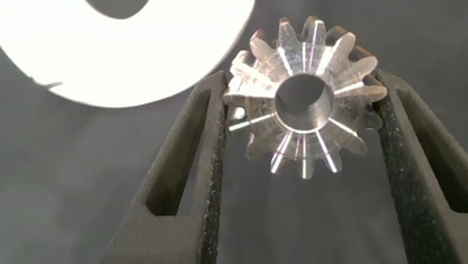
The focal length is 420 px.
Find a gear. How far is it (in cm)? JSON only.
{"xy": [325, 89], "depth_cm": 11.2}
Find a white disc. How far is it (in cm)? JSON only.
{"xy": [114, 63], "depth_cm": 21.9}
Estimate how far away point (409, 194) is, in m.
0.09
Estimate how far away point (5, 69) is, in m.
0.23
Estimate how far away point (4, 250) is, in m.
0.24
